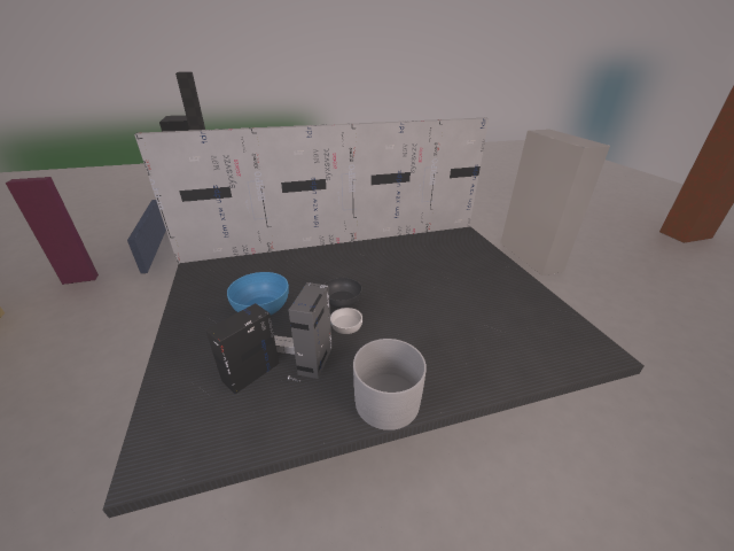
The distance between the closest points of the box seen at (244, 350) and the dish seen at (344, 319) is 157 millimetres.
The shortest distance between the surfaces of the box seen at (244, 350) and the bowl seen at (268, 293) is 99 millimetres.
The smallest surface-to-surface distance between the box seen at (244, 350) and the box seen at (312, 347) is 53 millimetres.
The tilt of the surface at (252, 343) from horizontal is 90°.
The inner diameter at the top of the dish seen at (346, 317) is 74 millimetres.
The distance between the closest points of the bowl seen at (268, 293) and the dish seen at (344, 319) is 128 millimetres.
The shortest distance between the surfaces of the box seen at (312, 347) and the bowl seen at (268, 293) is 134 millimetres.
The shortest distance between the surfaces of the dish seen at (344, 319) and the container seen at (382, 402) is 143 millimetres.
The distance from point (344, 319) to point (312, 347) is 217 millimetres.
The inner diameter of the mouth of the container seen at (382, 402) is 128 millimetres.
